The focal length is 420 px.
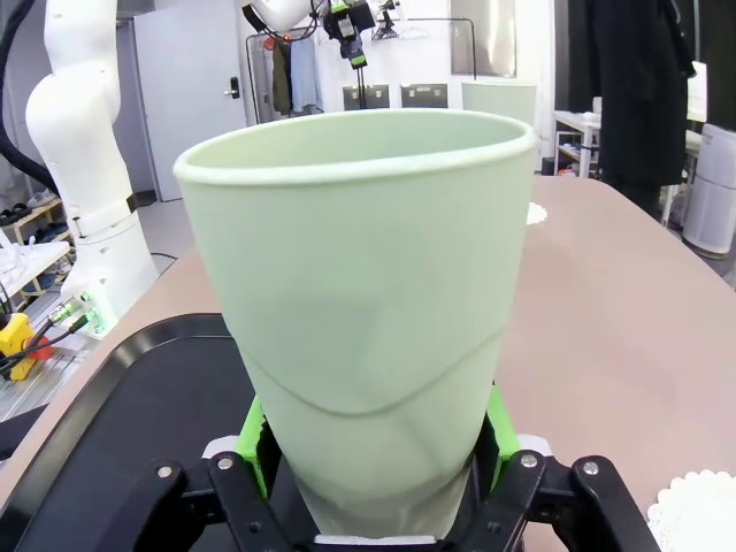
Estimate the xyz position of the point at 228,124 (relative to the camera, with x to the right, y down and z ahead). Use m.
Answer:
(-1.352, -1.559, 3.567)

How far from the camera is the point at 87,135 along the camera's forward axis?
1.341 feet

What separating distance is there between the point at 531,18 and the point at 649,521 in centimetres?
405.2

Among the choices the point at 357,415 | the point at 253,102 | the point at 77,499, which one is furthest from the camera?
the point at 253,102

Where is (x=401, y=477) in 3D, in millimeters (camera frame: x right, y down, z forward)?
(7, 47, 97)

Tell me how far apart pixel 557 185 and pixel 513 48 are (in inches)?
134.43

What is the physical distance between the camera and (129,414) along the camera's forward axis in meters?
0.227

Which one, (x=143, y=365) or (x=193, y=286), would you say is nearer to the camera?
(x=143, y=365)

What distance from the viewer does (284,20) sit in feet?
2.239

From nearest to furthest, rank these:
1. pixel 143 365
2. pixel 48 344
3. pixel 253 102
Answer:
pixel 143 365
pixel 48 344
pixel 253 102

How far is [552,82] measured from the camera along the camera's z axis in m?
3.286

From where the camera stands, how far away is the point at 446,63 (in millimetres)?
3268

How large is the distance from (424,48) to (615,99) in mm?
2183

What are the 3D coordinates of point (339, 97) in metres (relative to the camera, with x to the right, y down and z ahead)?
(-0.285, -1.718, 3.442)

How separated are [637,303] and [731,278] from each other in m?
2.346

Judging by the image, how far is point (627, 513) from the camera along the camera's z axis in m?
0.071

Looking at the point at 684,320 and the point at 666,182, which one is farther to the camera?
the point at 666,182

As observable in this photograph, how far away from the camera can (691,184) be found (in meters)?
2.267

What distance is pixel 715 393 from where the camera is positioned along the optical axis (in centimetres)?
20.0

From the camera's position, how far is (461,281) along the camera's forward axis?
0.068m

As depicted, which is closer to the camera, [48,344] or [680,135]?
[48,344]

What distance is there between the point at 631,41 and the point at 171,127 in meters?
3.819

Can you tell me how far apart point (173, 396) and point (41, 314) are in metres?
0.639
